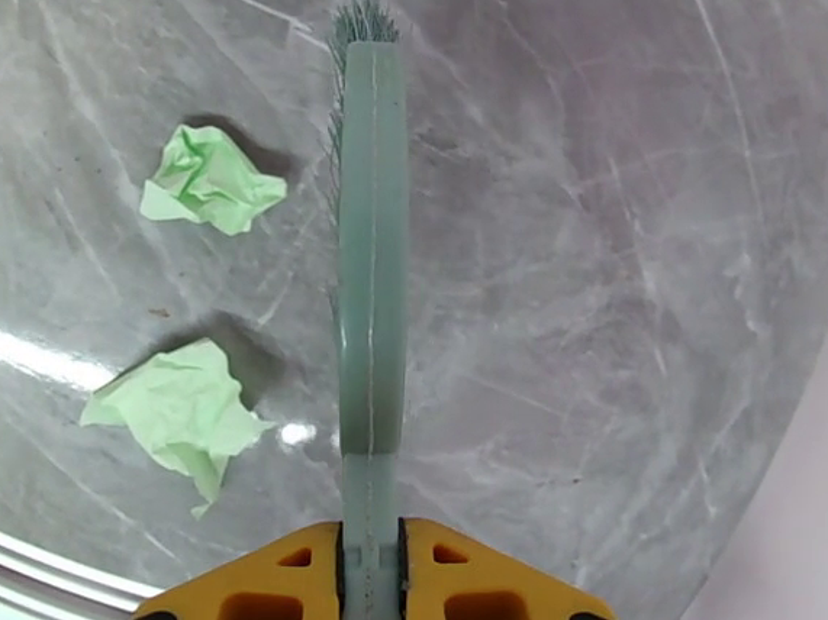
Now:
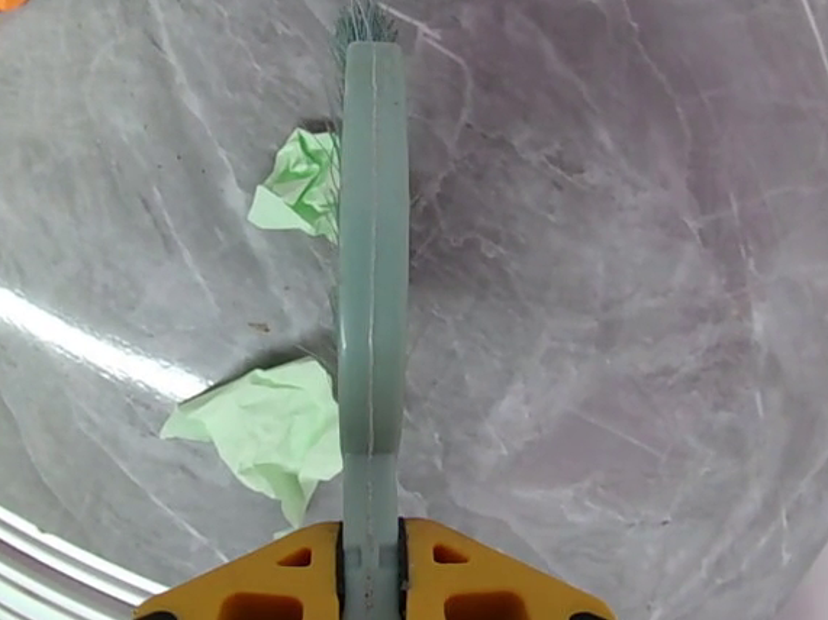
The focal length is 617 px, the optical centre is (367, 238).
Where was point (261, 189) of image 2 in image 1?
[149, 183]
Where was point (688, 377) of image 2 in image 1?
[580, 337]
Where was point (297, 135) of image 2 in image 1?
[181, 131]
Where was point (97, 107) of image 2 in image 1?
[2, 118]
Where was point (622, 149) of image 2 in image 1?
[494, 123]
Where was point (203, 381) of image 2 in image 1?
[113, 368]
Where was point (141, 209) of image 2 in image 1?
[45, 210]
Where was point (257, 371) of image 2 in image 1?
[160, 355]
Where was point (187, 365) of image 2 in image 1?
[98, 354]
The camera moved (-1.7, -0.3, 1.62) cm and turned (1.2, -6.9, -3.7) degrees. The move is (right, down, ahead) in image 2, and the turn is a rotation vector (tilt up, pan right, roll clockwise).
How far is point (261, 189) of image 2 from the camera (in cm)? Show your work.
In image 1: (149, 183)
Lens distortion: too large to triangulate
Estimated depth ≈ 22.8 cm
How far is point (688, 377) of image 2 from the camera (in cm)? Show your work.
In image 1: (580, 337)
Lens distortion: too large to triangulate
Estimated depth ≈ 25.6 cm
